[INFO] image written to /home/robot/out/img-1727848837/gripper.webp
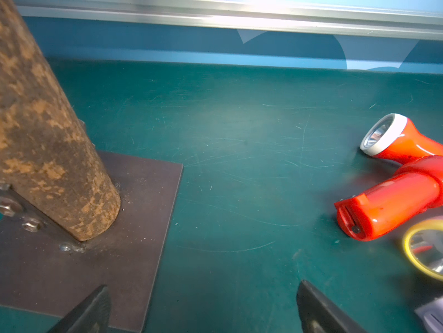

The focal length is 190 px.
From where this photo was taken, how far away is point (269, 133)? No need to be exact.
253 millimeters

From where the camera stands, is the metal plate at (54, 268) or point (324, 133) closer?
the metal plate at (54, 268)

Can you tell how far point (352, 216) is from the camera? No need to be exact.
171 millimeters

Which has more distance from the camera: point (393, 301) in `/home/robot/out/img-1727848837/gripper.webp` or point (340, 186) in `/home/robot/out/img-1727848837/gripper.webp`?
point (340, 186) in `/home/robot/out/img-1727848837/gripper.webp`

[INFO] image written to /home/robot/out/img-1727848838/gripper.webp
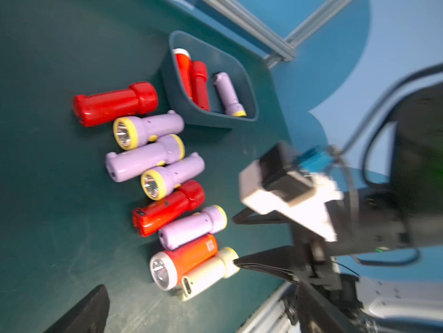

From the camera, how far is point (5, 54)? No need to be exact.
208 millimeters

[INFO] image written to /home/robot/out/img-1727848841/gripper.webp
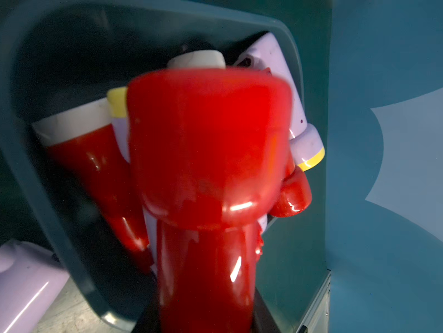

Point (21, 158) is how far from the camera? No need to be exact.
65 millimeters

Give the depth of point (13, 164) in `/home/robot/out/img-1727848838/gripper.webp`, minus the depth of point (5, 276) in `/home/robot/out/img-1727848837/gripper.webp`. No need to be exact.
71 millimeters

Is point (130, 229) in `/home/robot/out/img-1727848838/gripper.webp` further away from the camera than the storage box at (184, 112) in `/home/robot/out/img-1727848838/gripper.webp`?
no

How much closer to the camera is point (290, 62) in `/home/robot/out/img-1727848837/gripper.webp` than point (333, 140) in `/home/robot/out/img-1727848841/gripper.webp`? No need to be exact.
112 millimeters

